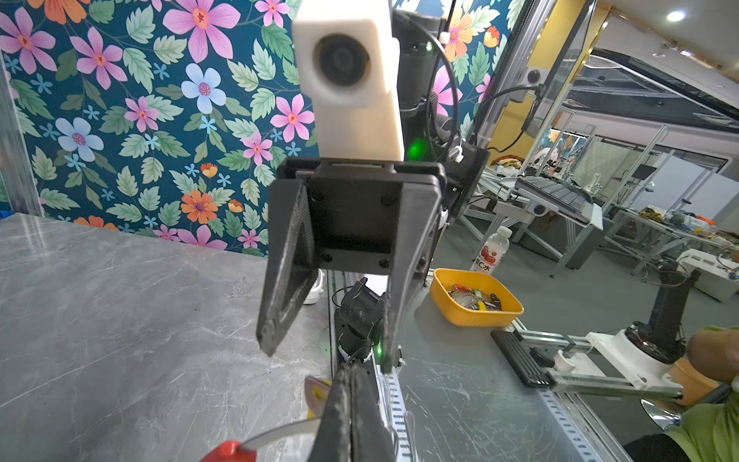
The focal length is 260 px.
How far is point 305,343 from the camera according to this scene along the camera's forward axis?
507 mm

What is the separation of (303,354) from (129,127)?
23.67 inches

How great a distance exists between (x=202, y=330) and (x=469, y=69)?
75.6cm

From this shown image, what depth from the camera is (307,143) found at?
637 millimetres

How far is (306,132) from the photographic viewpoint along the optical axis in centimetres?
62.6

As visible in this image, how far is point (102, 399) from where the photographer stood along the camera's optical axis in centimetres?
32.6

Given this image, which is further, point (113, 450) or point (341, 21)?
point (113, 450)

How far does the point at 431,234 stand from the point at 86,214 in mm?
874

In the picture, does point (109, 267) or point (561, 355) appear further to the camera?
point (561, 355)

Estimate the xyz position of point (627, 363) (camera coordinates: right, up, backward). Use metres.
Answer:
(0.668, -0.322, -0.722)

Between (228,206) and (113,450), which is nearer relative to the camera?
(113,450)

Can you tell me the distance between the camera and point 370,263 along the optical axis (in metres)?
0.170

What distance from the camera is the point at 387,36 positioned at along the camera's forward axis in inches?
4.03

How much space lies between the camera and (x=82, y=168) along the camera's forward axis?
0.567 meters

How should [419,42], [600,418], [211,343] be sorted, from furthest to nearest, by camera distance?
[600,418] → [211,343] → [419,42]

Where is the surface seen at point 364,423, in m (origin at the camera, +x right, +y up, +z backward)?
(-0.002, -0.046, -0.067)

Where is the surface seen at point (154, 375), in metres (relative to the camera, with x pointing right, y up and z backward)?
(-0.325, -0.203, -0.371)

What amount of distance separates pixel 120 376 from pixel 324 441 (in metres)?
0.482

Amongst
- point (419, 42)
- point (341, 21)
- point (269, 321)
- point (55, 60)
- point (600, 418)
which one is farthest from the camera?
point (600, 418)

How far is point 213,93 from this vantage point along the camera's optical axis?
55.5 centimetres

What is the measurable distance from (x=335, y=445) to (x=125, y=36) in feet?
2.461

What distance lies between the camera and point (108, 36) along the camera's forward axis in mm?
480

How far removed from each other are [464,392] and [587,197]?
2.044 feet
